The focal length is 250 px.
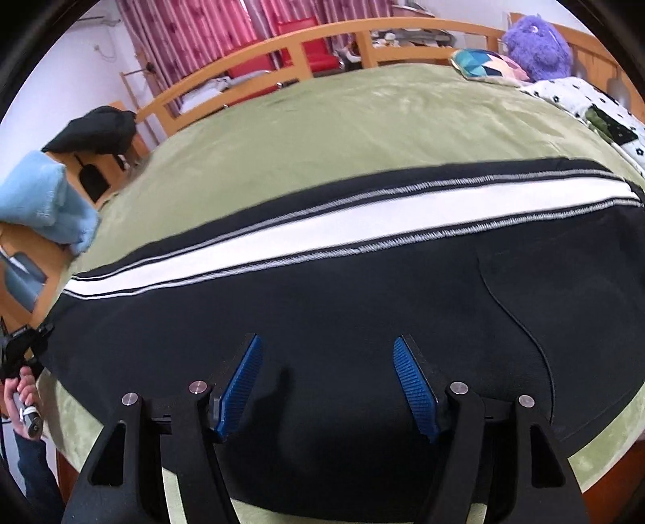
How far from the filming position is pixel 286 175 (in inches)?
13.29

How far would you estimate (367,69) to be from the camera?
2.395 ft

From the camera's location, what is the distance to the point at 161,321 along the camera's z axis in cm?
20.2

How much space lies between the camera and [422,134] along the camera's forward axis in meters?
0.335

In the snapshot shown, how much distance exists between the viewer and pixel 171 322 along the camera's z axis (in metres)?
0.198

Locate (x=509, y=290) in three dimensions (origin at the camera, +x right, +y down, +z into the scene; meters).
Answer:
(0.118, 0.010, 0.131)

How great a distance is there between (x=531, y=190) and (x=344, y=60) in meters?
1.823

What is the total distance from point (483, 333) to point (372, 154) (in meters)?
0.282

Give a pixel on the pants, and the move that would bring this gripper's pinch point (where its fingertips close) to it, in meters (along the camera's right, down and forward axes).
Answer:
[362, 306], offset (0.021, -0.016, 0.027)

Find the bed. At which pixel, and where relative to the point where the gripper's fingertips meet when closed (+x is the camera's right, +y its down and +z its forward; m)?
(362,120), offset (0.066, -0.334, 0.284)

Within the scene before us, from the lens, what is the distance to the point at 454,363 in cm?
11.9

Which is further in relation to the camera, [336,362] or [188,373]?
[188,373]

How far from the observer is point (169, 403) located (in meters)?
0.068

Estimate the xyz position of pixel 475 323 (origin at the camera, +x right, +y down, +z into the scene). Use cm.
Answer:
(8.8, 2.9, 12.8)

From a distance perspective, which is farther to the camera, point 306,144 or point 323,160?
point 306,144

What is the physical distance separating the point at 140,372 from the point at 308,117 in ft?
1.906

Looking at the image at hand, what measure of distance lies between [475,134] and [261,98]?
0.813 meters

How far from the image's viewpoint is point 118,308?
0.240 m

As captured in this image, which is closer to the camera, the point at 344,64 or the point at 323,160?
the point at 323,160
